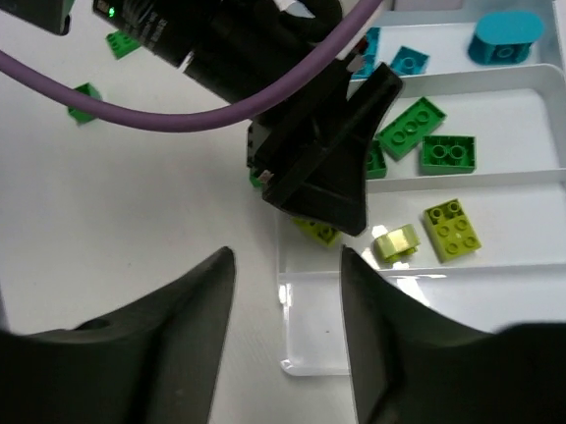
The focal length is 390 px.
### Which has less clearance from the photo's top edge, the small green lego located at (396, 244) or the small green brick located at (446, 154)?
the small green brick

### If the small green lego located at (396, 244) slid sideways at a constant speed, which way, left or right, would get it out of the photo later?
left

